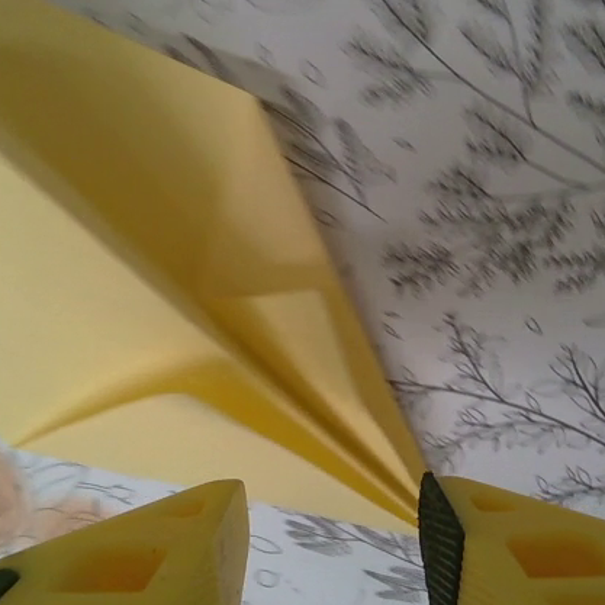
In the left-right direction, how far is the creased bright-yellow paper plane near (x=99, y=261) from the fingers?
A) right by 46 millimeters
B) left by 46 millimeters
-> B) left by 46 millimeters
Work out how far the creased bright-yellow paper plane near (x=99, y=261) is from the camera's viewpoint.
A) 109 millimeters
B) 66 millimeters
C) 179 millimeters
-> A) 109 millimeters
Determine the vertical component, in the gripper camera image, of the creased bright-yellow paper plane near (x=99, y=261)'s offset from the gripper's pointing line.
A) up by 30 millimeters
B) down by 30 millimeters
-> A) up by 30 millimeters
